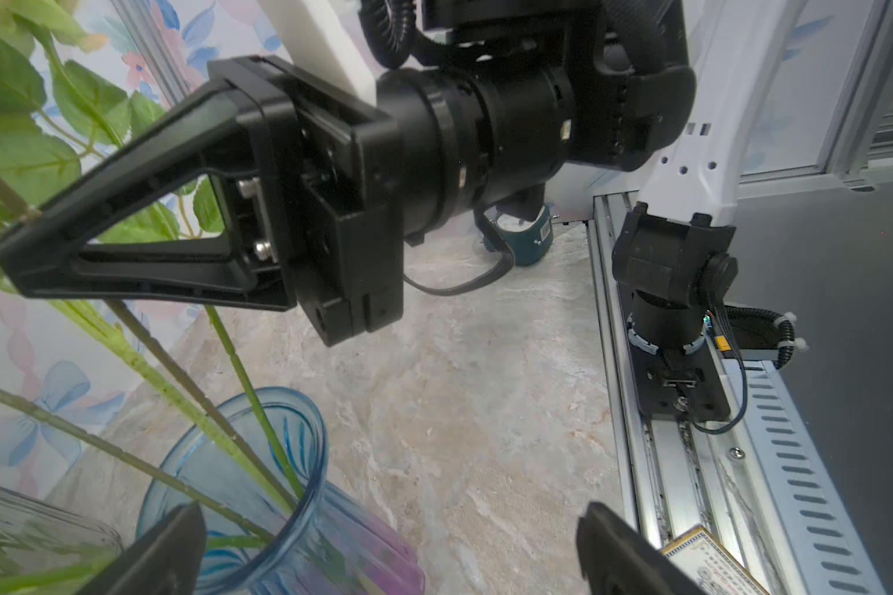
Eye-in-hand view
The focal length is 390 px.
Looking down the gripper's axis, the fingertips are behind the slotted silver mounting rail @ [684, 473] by 6.7 inches.
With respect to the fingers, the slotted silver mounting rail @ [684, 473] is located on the right.
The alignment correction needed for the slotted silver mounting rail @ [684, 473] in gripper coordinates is 9.8 inches to the right and 7.3 inches down.
